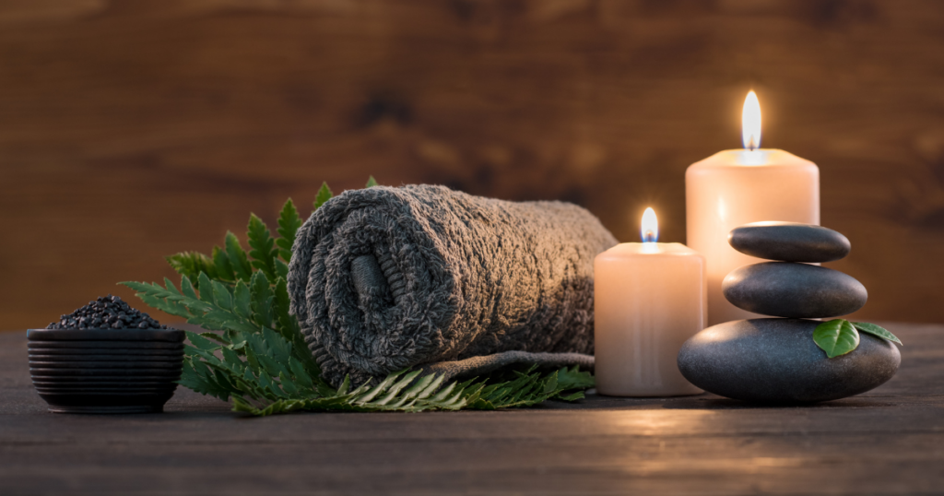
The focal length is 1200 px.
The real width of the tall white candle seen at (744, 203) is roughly 9 cm.
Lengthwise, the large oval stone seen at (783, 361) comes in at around 12 cm.
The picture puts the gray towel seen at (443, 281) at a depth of 66 cm.
